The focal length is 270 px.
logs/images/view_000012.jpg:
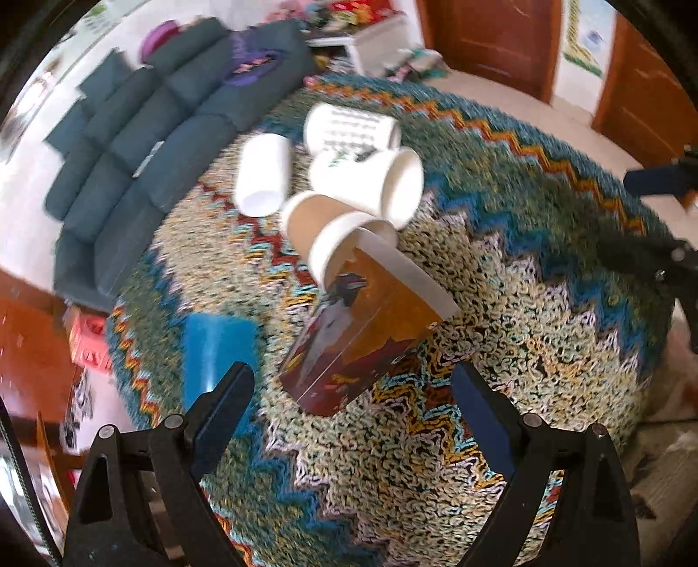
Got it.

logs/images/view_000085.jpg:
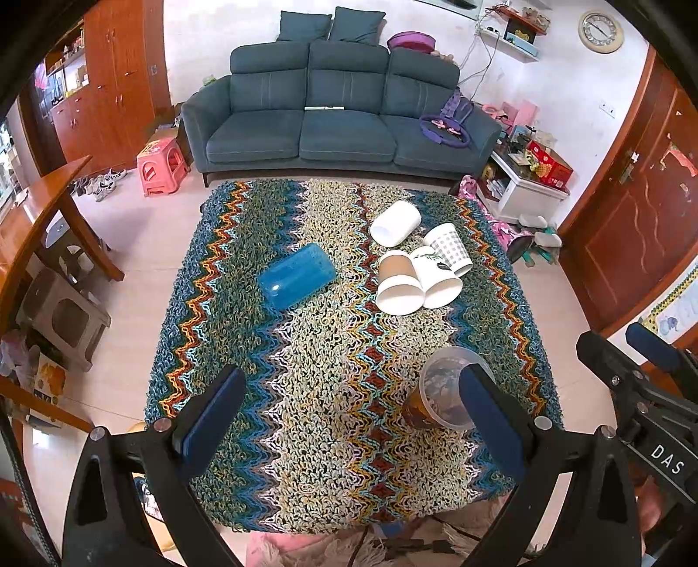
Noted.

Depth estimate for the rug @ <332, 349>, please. Approx. 0.361 m.
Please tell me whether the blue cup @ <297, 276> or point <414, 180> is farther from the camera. Point <414, 180>.
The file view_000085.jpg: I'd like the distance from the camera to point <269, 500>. Approx. 0.238 m.
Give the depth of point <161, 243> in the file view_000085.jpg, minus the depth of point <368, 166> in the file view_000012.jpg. 1.039 m.
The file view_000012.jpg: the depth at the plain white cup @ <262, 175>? Approx. 0.249 m.
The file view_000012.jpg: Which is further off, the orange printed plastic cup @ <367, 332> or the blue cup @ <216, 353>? The blue cup.
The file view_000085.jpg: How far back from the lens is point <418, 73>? Approx. 1.419 m.
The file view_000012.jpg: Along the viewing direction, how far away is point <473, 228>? Approx. 0.218 m.
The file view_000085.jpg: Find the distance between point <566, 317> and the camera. Approx. 1.306 m.
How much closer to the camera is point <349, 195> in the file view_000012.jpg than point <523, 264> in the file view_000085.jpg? 1.285 m.
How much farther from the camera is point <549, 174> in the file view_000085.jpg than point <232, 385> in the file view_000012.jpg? 1.208 m.
